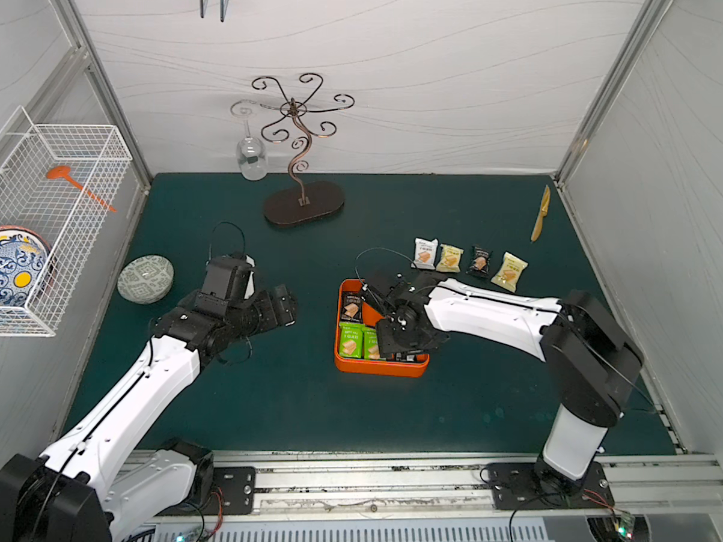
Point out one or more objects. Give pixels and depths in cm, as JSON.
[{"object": "blue yellow painted plate", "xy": [4, 266], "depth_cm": 63.3}, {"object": "aluminium base rail", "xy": [471, 485], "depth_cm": 76.4}, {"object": "wooden knife", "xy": [536, 231], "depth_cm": 111.8}, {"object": "green patterned ceramic bowl", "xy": [145, 279], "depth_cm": 100.2}, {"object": "white wire basket", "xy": [9, 244], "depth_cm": 62.4}, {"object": "orange plastic spoon", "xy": [60, 173], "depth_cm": 79.4}]
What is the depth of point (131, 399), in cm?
47.9
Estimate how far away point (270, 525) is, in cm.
72.2
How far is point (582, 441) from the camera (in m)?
0.567
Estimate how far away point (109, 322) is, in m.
0.963
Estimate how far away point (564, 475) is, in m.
0.633
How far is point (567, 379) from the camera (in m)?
0.476
